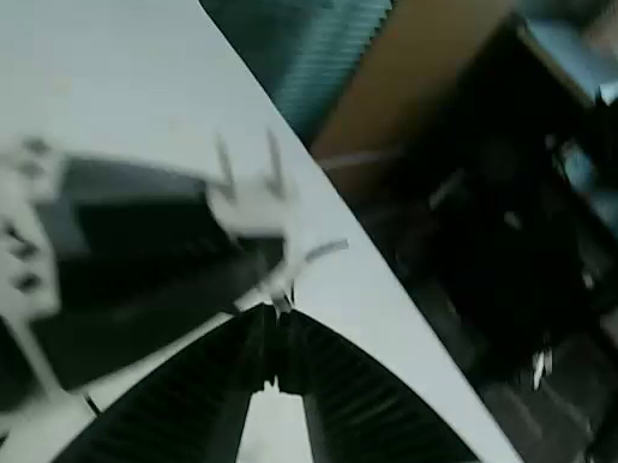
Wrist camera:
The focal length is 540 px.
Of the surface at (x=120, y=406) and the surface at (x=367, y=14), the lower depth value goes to the surface at (x=120, y=406).
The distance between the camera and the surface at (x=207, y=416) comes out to 9.1 cm.
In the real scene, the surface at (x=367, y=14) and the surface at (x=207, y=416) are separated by 140.6 cm, point to point.
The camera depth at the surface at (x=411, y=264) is 198.6 cm.
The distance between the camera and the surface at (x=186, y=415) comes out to 9.0 cm.
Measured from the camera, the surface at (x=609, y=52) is 209.6 cm away.
